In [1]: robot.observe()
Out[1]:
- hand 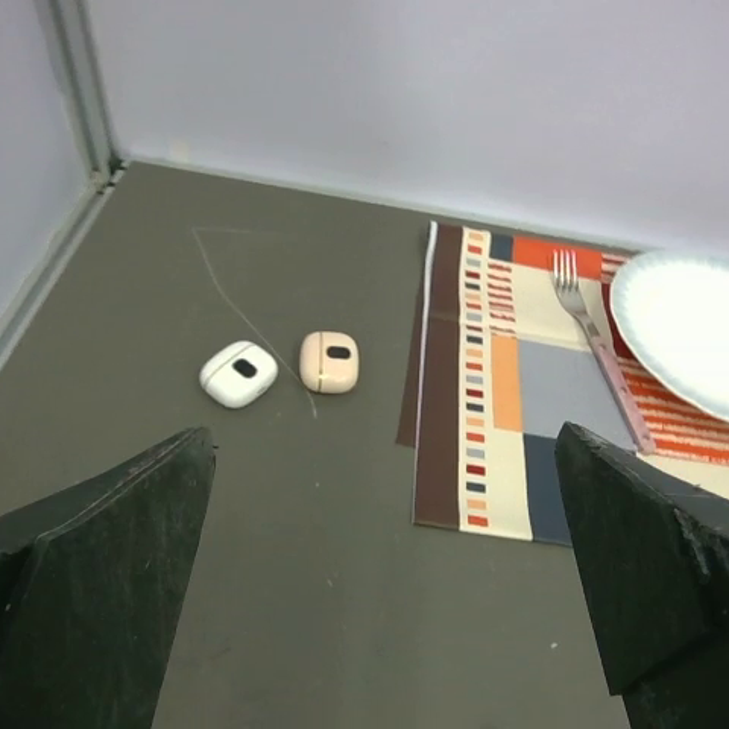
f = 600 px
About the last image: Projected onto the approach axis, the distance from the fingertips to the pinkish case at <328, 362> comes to 0.210 m.
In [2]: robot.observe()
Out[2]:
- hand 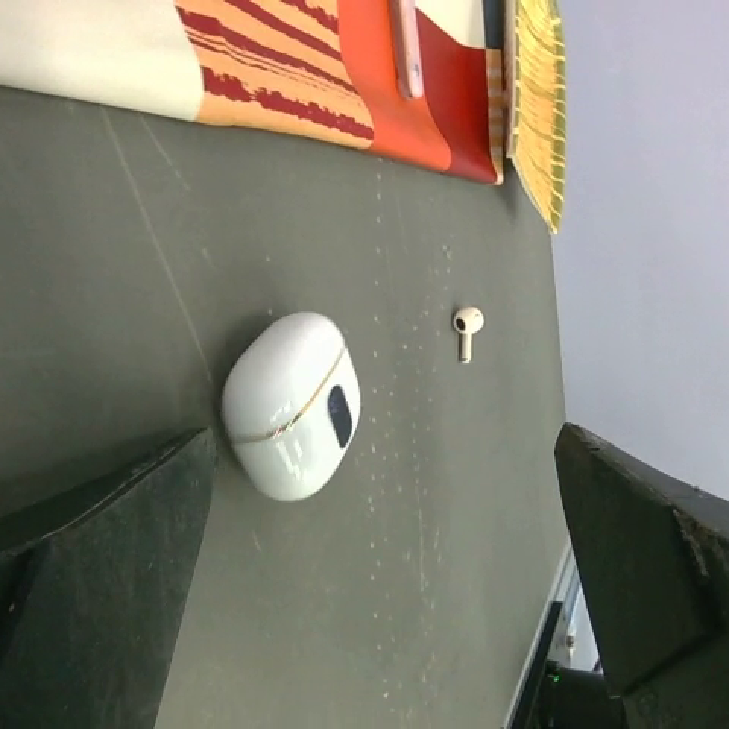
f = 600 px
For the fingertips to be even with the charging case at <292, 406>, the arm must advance 0.011 m.
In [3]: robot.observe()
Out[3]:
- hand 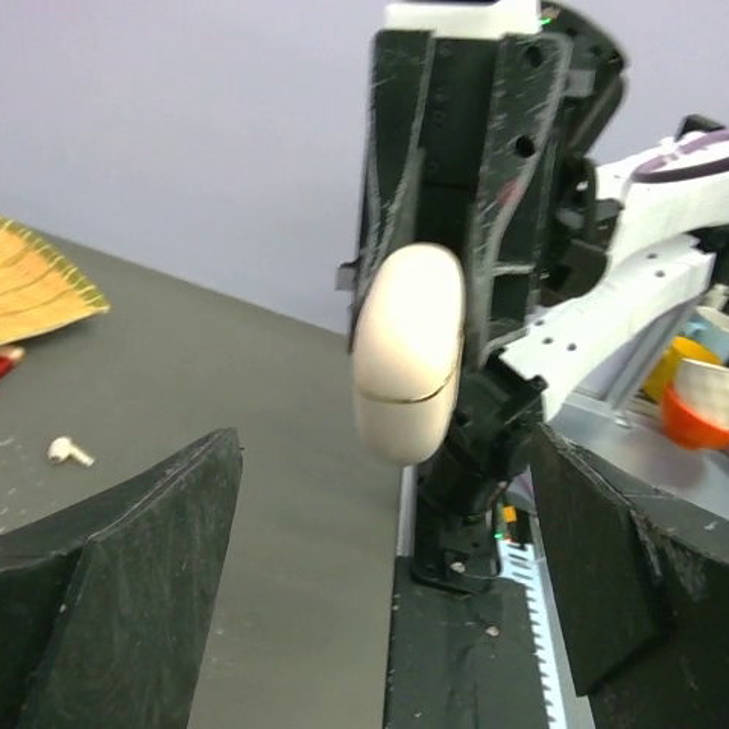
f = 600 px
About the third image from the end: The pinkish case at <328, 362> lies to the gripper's left.
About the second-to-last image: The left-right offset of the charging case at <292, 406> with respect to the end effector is 0.024 m left.
